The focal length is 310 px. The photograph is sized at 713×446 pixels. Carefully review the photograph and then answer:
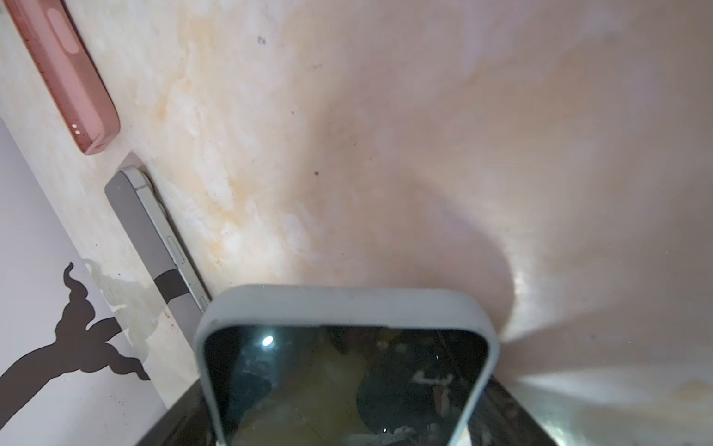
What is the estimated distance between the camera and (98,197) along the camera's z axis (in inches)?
10.73

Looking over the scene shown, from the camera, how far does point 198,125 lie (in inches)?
5.22

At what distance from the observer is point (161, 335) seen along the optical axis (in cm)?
33.2

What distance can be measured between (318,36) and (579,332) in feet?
0.31

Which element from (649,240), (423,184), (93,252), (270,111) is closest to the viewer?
(649,240)

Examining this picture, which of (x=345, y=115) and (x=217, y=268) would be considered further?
(x=217, y=268)

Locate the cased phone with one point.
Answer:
(344,403)

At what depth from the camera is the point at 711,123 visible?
51mm

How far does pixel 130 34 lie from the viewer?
13.5 cm

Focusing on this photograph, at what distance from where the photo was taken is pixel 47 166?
13.92 inches

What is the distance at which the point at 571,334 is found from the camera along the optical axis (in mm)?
77

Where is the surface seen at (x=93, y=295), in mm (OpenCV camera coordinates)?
(-455, 116, 520)

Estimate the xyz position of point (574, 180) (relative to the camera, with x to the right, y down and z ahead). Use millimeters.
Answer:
(43, -8, 64)

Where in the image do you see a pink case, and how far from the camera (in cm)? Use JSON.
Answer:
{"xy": [55, 47], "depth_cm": 17.4}

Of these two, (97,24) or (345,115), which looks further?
(97,24)

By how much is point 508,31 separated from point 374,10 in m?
0.03

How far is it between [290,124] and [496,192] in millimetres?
66

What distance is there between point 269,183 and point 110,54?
12.2 cm

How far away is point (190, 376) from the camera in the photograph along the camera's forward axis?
325 mm
